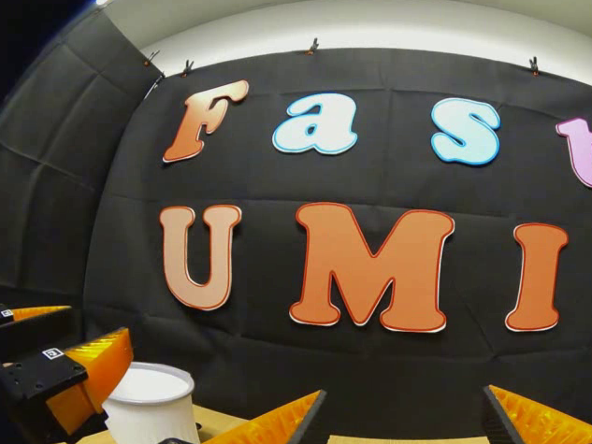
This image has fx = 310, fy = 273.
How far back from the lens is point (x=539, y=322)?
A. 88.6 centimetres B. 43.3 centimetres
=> B. 43.3 centimetres
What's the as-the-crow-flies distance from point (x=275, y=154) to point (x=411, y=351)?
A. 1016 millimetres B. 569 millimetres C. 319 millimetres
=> B. 569 millimetres
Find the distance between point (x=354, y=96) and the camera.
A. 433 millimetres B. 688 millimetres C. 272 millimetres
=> B. 688 millimetres
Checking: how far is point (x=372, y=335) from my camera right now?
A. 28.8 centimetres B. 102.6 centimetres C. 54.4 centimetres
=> C. 54.4 centimetres
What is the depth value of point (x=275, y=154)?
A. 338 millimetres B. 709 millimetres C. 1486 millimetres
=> B. 709 millimetres
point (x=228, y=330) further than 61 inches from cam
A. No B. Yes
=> A. No
